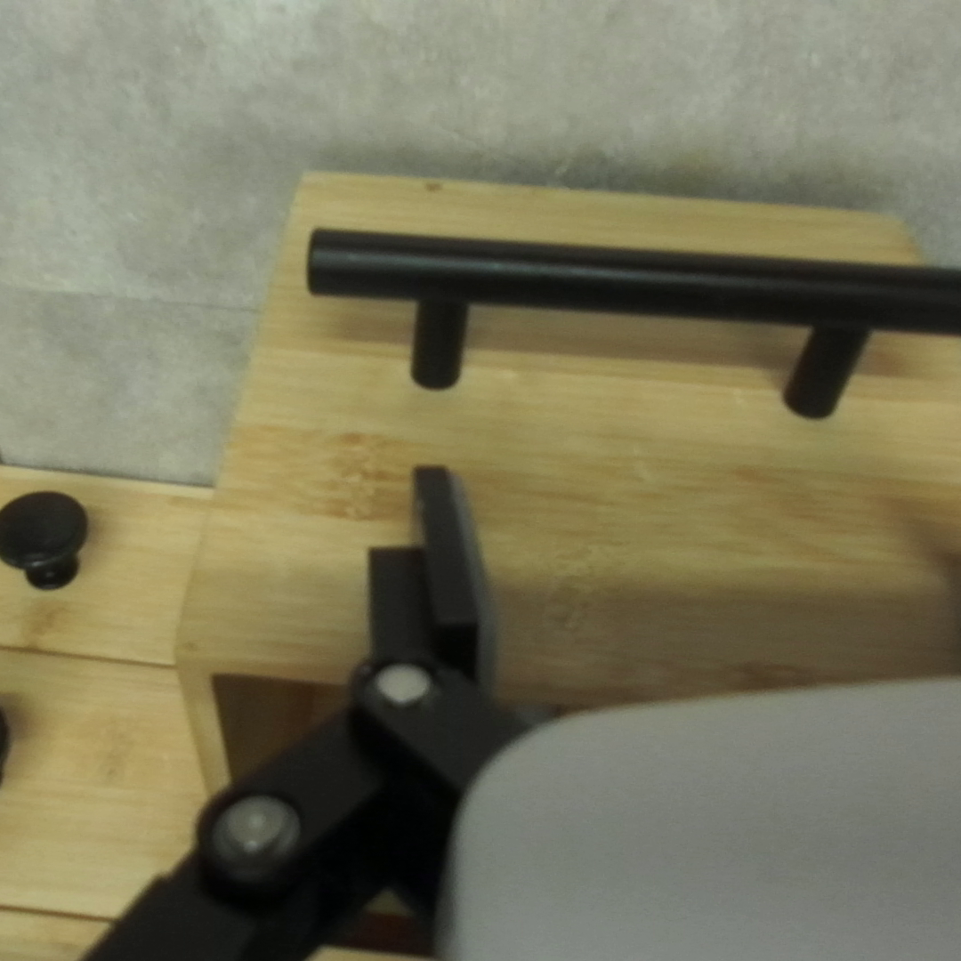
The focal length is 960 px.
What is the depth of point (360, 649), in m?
0.15
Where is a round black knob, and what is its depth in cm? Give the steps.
Location: (39, 531)
Endpoints: (17, 567), (73, 499)
Apparent size = √((73 − 17)² + (567 − 499)²) = 88 px
Actual size ≈ 2.9 cm
Distance from the camera = focal length × actual size ÷ apparent size = 960 × 2.9 ÷ 88 = 31.6 cm
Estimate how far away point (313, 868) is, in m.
0.10
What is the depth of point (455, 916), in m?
0.07
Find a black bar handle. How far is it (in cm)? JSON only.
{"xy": [653, 280], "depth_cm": 17.5}
